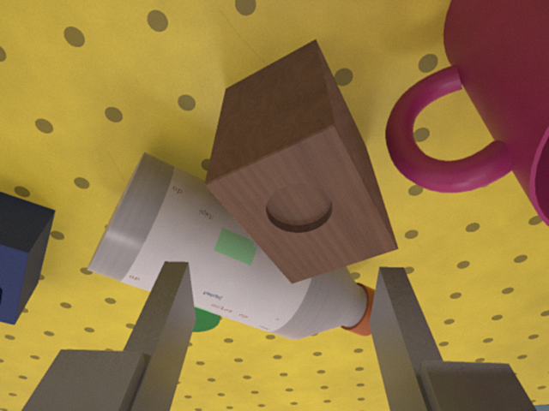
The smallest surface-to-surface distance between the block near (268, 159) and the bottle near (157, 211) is 0.9 cm.
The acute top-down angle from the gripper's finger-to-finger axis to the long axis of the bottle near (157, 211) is 33 deg.
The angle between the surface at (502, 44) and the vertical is 5 deg.
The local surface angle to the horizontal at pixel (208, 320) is 0 deg.
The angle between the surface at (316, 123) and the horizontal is 90 deg.
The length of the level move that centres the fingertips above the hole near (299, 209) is 1.2 cm.
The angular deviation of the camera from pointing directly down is 42 deg.
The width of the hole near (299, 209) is 2.3 cm.
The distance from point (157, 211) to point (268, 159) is 6.8 cm.
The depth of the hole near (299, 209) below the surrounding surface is 0.4 cm.
